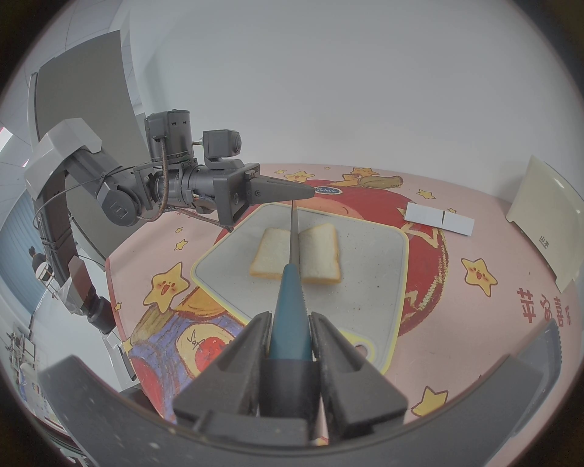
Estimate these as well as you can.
What's the depth of the surface at (x=320, y=132) in this frame?
A. 0.403 metres B. 0.207 metres
A
What's the distance from my viewpoint to the surface at (x=204, y=187)?
A. 0.254 metres B. 0.094 metres C. 0.154 metres
C
the camera and the surface at (x=301, y=261) more than 0.08 metres apart?
A. No B. Yes
B
what is distance of the surface at (x=202, y=363) to the camera
A. 0.056 metres B. 0.014 metres C. 0.114 metres D. 0.027 metres
C
